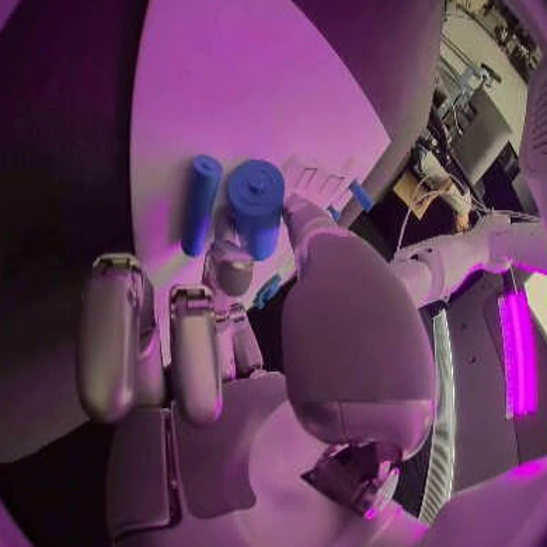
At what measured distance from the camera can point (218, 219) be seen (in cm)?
12.6

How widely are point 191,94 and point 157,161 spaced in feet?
0.090

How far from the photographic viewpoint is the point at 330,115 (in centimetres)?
12.5

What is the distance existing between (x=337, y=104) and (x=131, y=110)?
13.8 centimetres

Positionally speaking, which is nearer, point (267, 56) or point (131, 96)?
point (131, 96)

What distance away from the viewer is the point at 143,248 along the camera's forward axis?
0.308 ft

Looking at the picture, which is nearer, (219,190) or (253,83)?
(253,83)

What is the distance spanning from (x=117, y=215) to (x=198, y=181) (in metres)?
0.044

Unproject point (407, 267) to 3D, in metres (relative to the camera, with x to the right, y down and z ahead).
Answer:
(0.272, -0.008, 0.330)

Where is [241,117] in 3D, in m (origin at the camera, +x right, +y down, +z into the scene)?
(-0.015, -0.063, 0.081)

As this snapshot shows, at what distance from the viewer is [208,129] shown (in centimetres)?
7.4

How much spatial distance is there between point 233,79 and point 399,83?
0.219 metres

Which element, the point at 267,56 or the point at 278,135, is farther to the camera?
the point at 278,135

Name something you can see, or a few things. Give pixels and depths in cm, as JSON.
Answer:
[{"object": "blue peg", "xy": [201, 204], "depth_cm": 8.4}]

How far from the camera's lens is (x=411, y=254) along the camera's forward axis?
0.348 m

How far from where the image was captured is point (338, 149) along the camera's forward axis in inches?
6.82

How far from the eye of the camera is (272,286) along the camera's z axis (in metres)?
0.378

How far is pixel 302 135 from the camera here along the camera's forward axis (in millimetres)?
122
